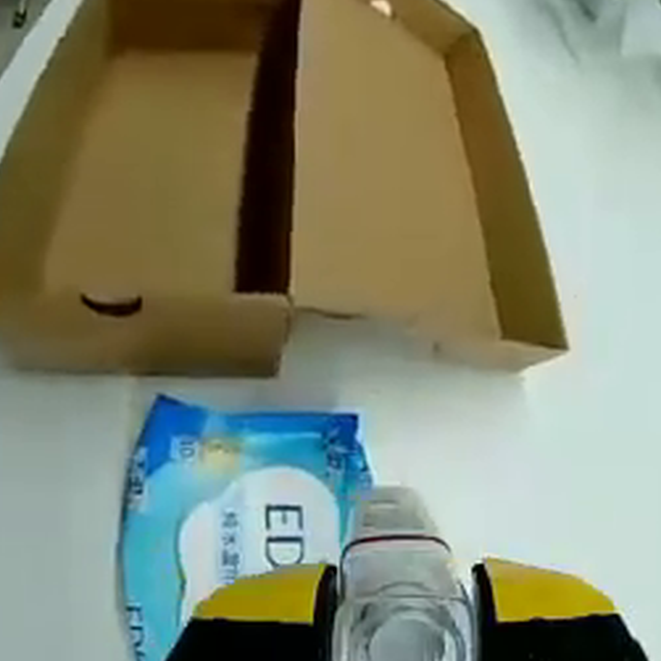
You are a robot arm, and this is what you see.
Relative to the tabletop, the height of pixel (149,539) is 4 cm.
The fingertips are 16 cm off the tabletop.
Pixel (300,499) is 4 cm above the tabletop.
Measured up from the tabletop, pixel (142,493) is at 4 cm.
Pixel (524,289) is 3 cm above the tabletop.
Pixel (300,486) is 4 cm above the tabletop.
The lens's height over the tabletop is 29 cm.
